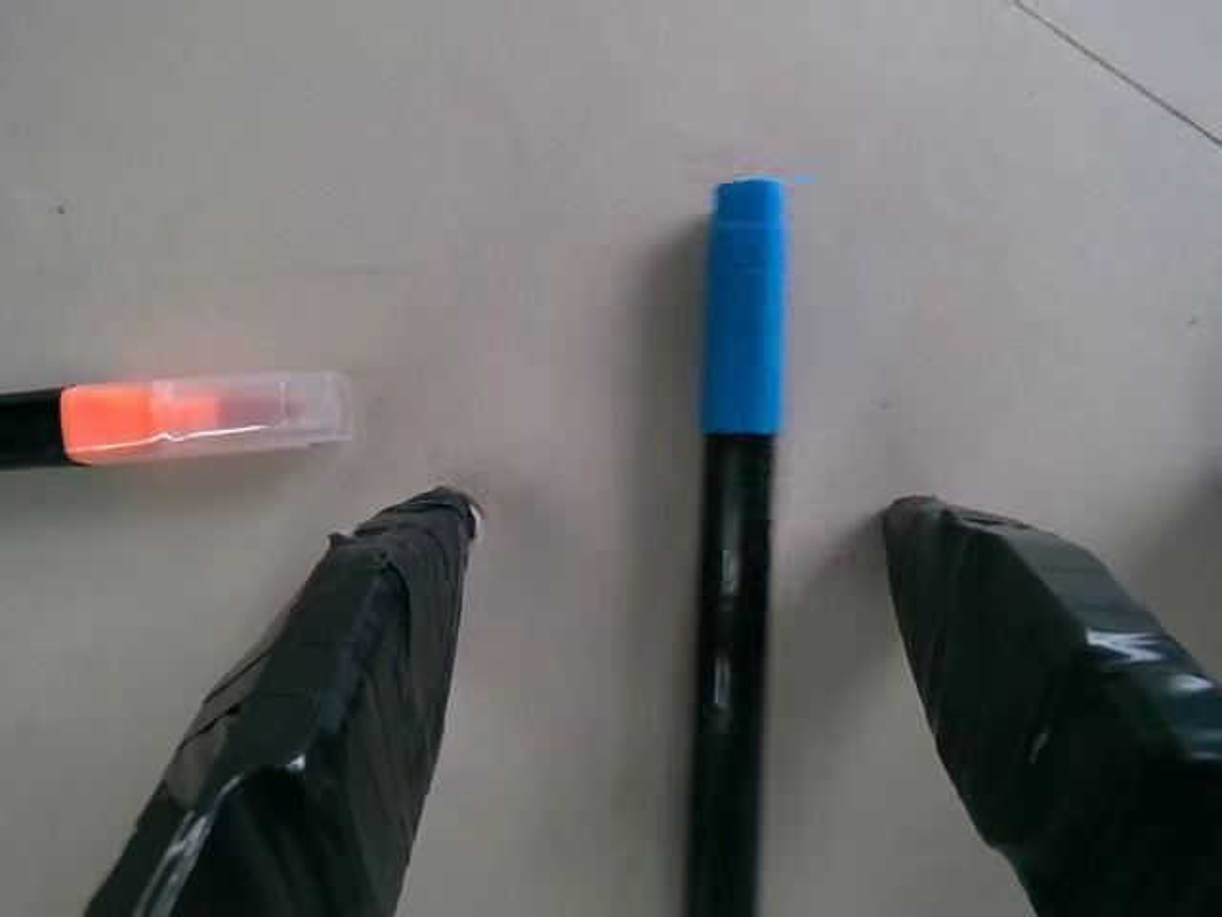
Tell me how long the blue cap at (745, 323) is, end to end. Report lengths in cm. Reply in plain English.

I make the blue cap at (745, 323) about 3.3 centimeters.

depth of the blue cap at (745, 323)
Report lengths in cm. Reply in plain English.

It's 9.7 centimeters away.

